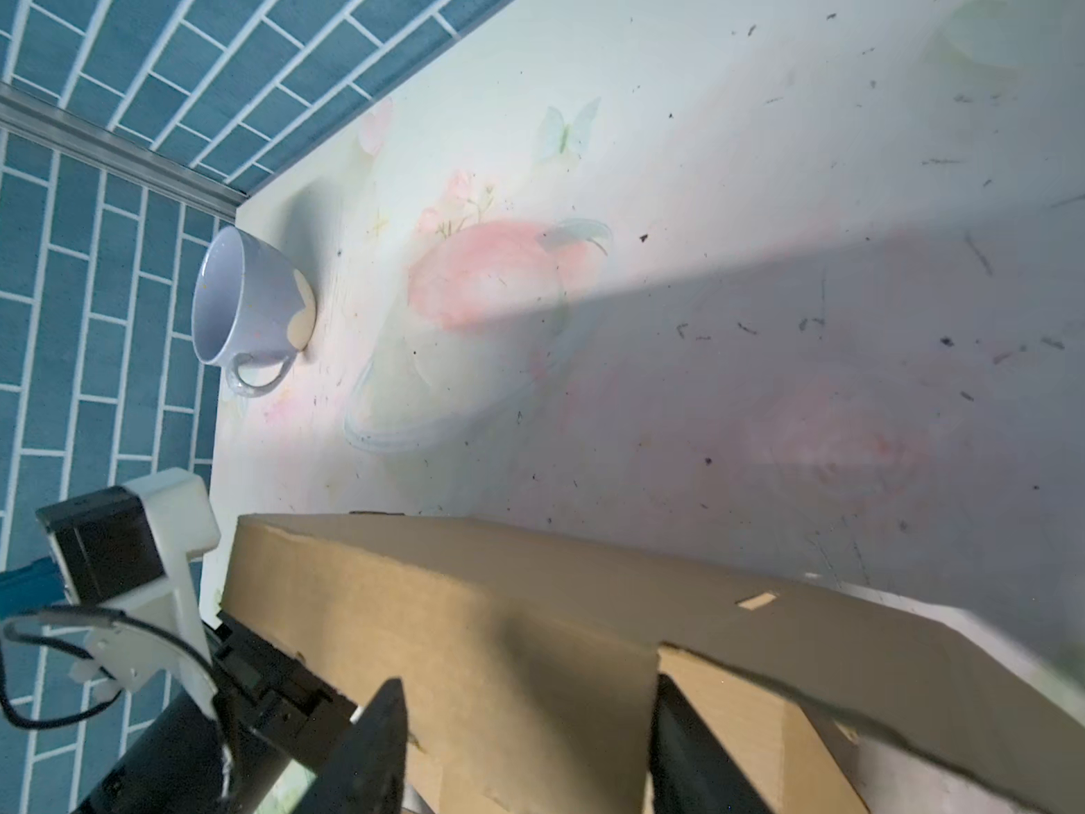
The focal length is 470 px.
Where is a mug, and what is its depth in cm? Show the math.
Location: (254, 307)
Opposite edges: (220, 367), (280, 252)
Size in pixels = √((280 - 220)² + (367 - 252)²) = 130 px
Physical size ≈ 11.2 cm
Distance from the camera = focal length · physical size / size in pixels = 470 · 11.2 / 130 = 40.5 cm
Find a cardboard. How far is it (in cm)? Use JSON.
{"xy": [518, 625], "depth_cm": 10.6}
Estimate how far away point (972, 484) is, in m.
0.17
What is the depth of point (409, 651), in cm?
12.6
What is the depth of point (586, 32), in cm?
29.7
